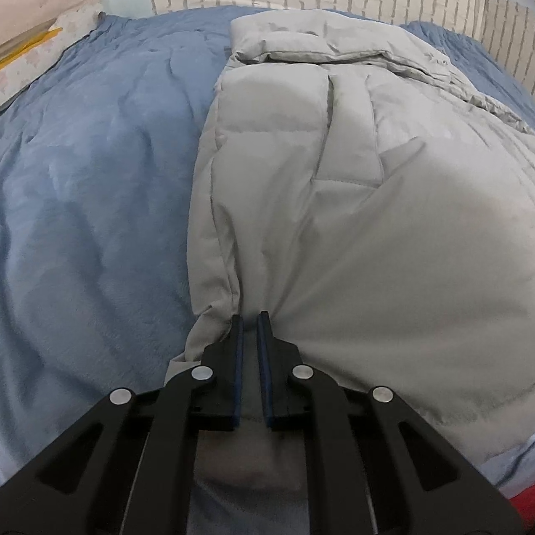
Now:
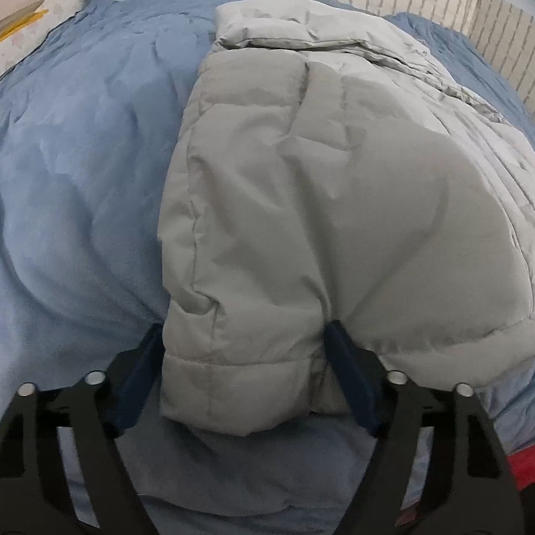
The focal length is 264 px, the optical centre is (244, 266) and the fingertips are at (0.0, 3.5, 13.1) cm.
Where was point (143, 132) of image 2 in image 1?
[157, 158]
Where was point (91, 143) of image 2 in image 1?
[102, 169]
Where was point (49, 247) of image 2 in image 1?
[54, 286]
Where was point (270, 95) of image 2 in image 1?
[295, 118]
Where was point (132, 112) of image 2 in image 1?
[145, 135]
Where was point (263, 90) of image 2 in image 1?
[287, 112]
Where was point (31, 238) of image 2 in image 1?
[36, 274]
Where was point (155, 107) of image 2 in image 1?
[170, 130]
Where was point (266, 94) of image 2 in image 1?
[289, 117]
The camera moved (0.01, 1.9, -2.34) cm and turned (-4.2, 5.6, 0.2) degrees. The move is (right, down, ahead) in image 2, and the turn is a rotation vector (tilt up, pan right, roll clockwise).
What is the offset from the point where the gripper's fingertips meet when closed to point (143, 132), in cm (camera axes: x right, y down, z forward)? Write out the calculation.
In image 1: (157, 158)
Lens distortion: too large to triangulate
Depth by eye ≈ 21.5 cm
Right of the camera ≈ -9.7 cm
Down from the camera ≈ -12.8 cm
From the fingertips = (right, down, depth) - fingertips = (-9.7, -12.8, 21.5) - (0.0, 3.5, 13.1) = (-9.7, -16.3, 8.4) cm
Is that point where the fingertips would close? no
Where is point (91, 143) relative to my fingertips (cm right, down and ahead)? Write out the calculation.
In image 1: (102, 169)
Lens distortion: too large to triangulate
Depth by eye ≈ 20.5 cm
Right of the camera ≈ -15.0 cm
Down from the camera ≈ -12.1 cm
From the fingertips = (right, down, depth) - fingertips = (-15.0, -12.1, 20.5) - (0.0, 3.5, 13.1) = (-15.0, -15.6, 7.4) cm
Is that point where the fingertips would close? no
